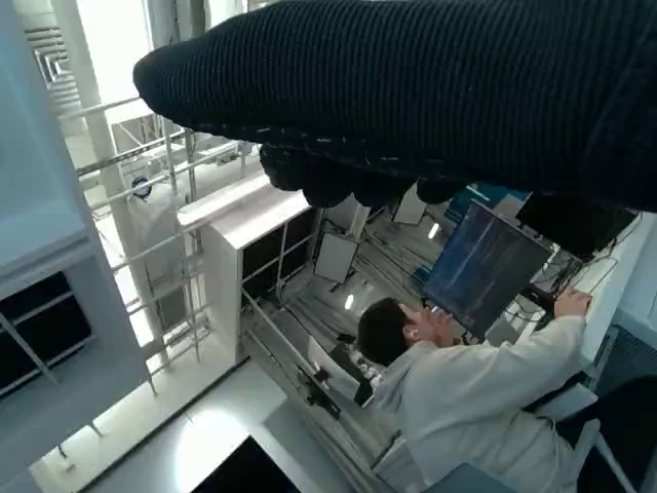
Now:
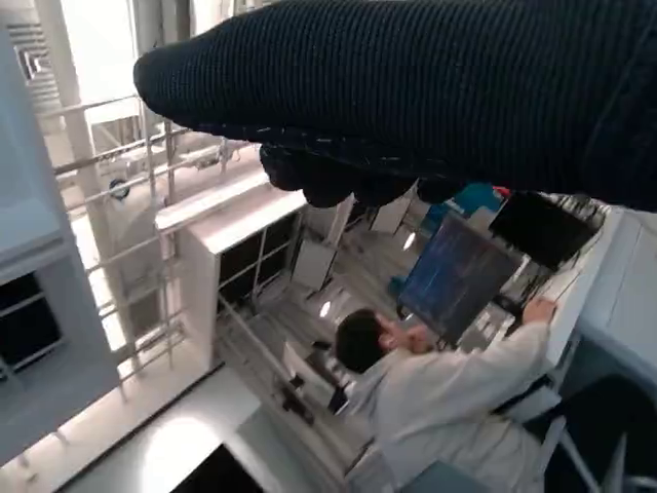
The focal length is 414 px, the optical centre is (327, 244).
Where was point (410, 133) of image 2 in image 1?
on the gripper
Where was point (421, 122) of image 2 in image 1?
on the gripper
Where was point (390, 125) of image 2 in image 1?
on the gripper
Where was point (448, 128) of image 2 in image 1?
on the gripper
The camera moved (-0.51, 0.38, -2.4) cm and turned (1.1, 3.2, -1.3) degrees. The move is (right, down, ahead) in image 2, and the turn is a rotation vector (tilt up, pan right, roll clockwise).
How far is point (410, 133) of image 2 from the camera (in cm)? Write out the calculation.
Match in image 1: it moves with the camera, so can't triangulate
Estimated depth: about 6.1 cm
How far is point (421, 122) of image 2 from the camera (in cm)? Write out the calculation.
Match in image 1: it moves with the camera, so can't triangulate
Estimated depth: about 5.9 cm
